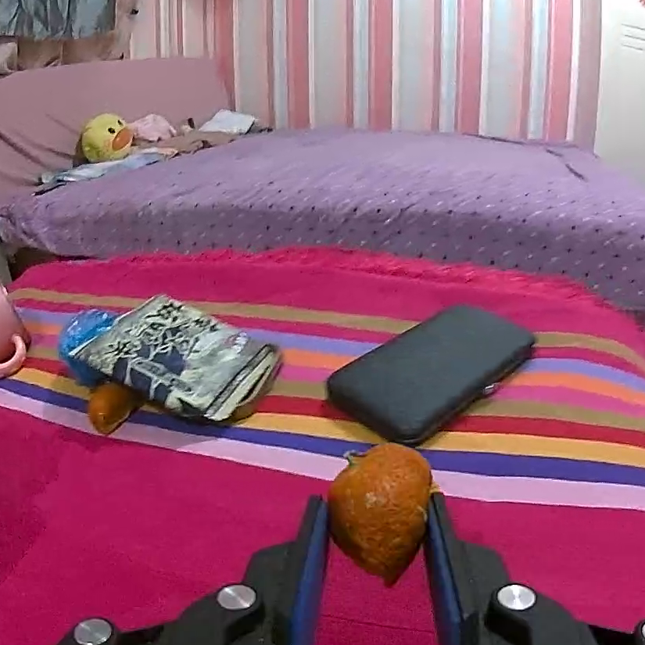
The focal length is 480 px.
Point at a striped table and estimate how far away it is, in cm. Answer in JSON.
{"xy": [528, 557], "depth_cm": 21.0}
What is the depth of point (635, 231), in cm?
85.6
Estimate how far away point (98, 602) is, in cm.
18.4
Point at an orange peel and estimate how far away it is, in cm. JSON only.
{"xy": [379, 510], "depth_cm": 11.8}
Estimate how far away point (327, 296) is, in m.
0.42
